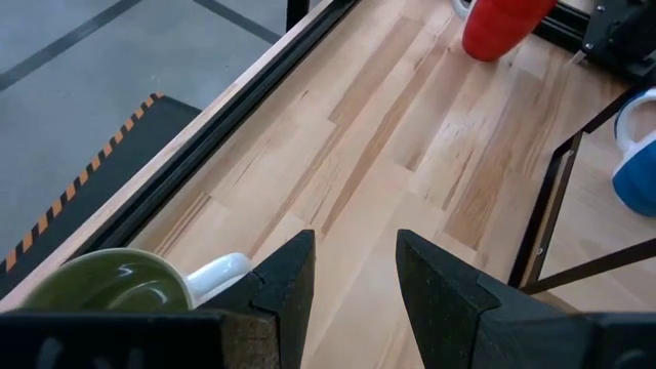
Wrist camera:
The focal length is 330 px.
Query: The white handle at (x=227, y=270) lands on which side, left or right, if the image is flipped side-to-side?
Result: Right.
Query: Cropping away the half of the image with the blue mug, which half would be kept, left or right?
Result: Left.
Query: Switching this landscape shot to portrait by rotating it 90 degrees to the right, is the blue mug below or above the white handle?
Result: Below.
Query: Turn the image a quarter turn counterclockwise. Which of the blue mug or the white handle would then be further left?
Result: The blue mug.
